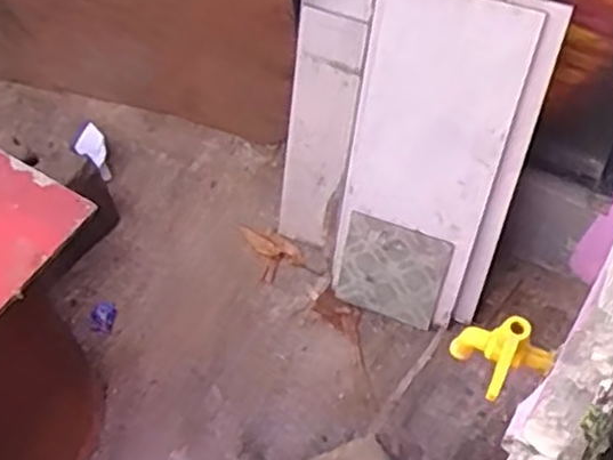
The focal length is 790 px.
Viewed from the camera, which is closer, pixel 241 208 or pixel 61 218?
pixel 61 218

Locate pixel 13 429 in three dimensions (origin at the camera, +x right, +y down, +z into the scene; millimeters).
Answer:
(-411, 280, 1066)

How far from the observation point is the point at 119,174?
163.2 cm

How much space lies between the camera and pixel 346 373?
4.494ft

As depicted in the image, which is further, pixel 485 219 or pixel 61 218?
pixel 485 219

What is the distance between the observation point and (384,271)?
55.37 inches

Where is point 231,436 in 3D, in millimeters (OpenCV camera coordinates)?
(-128, 353, 1299)

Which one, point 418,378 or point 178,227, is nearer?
point 418,378

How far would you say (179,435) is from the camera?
130.0 cm

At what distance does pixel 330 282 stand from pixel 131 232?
411mm

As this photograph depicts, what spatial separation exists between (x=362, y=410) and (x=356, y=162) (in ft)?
1.38

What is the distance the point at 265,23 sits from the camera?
152.7 cm

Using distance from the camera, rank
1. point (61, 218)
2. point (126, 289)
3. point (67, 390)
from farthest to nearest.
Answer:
point (126, 289), point (67, 390), point (61, 218)

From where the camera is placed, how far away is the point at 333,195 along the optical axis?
1.45 m

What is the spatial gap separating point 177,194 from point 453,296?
596 mm

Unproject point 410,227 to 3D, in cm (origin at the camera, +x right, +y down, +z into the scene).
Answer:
(17.5, 0.1, 134.5)

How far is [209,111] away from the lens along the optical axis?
5.824 feet

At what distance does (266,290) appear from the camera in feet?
4.84

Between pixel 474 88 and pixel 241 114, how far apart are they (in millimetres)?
662

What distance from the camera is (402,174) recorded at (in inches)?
52.13

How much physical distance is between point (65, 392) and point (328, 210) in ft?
1.95

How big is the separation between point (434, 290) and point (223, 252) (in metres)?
0.41

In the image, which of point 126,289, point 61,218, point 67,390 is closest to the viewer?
point 61,218
